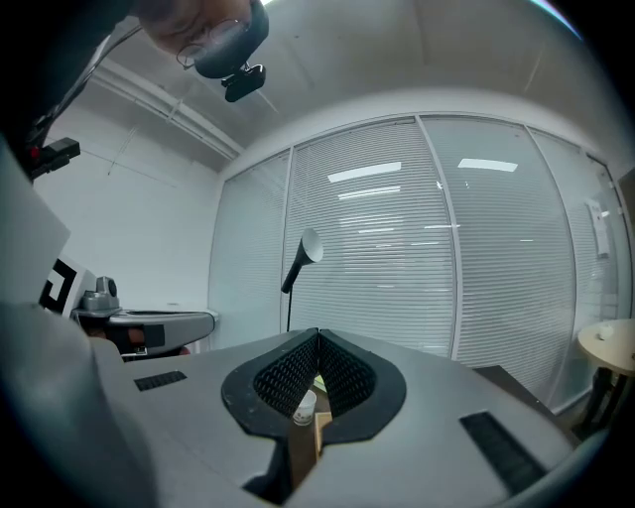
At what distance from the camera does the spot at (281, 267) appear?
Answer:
Looks like 105.0cm.
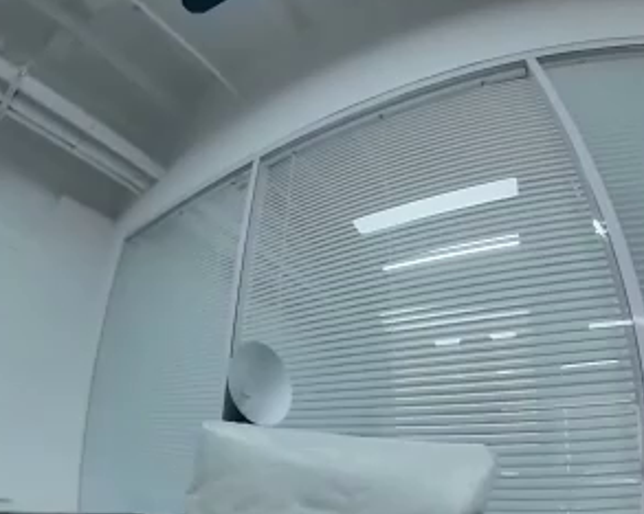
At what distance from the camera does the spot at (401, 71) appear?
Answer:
Looks like 124.8cm.
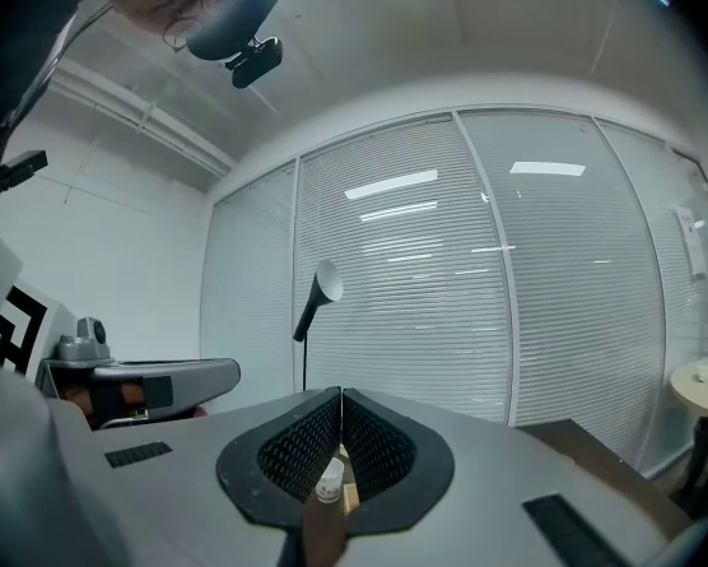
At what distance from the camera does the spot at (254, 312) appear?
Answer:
Looks like 114.0cm.
